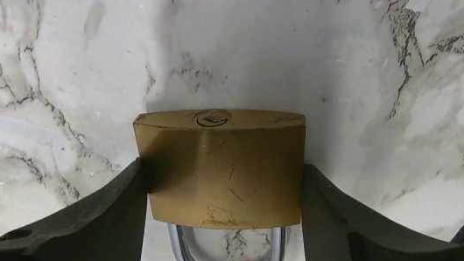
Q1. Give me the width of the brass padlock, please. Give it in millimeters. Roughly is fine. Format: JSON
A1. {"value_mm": 62}

